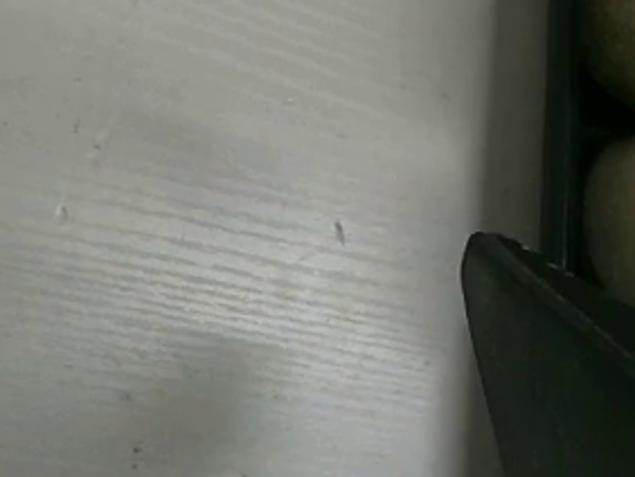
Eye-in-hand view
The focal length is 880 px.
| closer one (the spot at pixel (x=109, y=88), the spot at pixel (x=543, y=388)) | the spot at pixel (x=543, y=388) |
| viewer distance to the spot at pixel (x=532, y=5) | 26 cm |
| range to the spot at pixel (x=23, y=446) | 17 cm |
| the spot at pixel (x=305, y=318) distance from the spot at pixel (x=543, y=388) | 9 cm |
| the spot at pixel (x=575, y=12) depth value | 23 cm |
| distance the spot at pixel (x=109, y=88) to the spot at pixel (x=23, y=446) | 8 cm |
